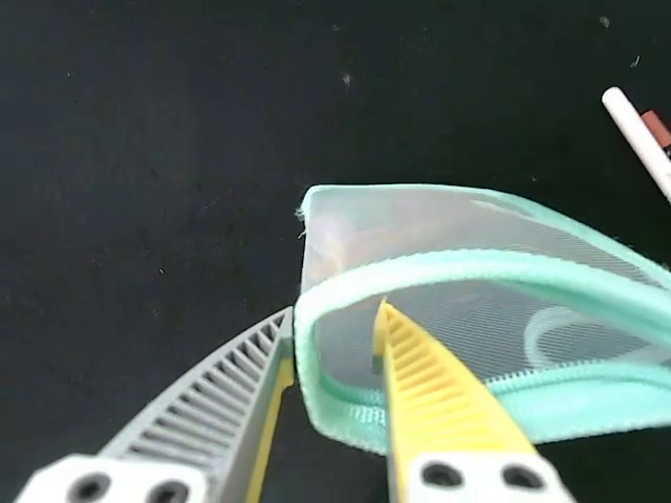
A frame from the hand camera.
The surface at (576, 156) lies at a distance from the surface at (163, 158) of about 27.8 cm.
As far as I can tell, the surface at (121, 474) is 7.2 cm from the camera.
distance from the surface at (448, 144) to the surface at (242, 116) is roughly 14.3 cm
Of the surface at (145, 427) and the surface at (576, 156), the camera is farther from the surface at (576, 156).
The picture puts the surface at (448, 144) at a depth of 32.2 cm.
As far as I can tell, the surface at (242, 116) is 33.4 cm from the camera.
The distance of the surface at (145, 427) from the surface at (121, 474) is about 1.3 cm.
